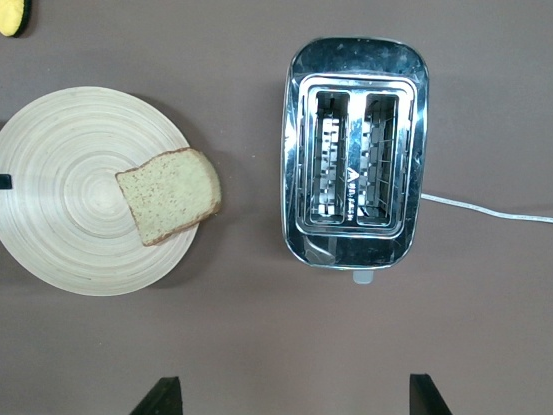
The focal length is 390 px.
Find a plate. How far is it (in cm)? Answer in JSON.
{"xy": [66, 224], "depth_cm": 60.2}
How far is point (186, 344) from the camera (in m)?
0.662
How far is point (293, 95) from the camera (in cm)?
40.6
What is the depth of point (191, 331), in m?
0.657
